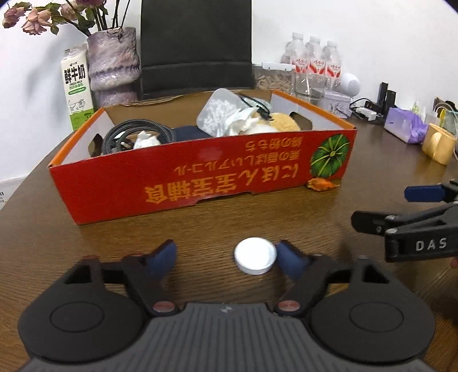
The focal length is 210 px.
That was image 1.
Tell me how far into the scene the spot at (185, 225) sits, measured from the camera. 7.5 in
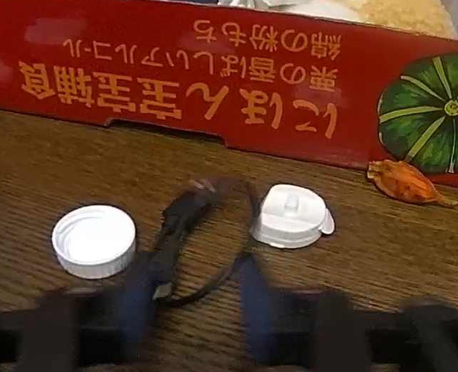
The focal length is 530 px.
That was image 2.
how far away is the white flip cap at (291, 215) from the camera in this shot 7.8 in
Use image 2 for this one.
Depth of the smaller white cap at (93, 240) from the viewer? 7.3 in
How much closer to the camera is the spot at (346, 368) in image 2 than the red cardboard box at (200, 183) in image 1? 4.8 in
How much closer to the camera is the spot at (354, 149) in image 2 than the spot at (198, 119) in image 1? 1.8 in
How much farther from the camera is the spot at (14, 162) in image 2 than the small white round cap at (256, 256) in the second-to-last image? 3.2 in
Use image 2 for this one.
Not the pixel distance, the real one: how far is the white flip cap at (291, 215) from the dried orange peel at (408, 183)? 2.2 in
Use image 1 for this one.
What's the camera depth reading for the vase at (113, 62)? 14.3 in
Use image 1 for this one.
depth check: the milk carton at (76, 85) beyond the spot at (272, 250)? Yes
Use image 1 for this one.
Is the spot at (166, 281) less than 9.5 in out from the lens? Yes
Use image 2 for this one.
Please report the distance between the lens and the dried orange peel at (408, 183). 8.4 in
